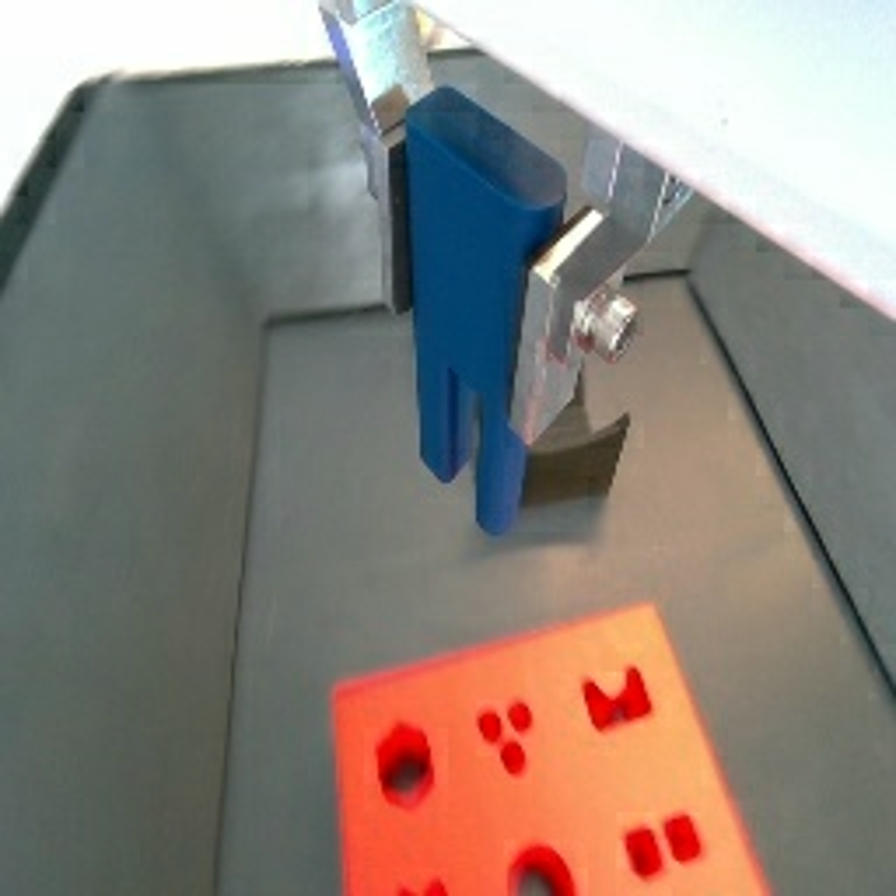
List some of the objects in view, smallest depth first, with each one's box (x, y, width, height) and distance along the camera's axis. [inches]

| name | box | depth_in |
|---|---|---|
| dark curved plastic part | [406, 88, 161, 448] | 4.5 |
| red board with holes | [336, 606, 434, 290] | 13.3 |

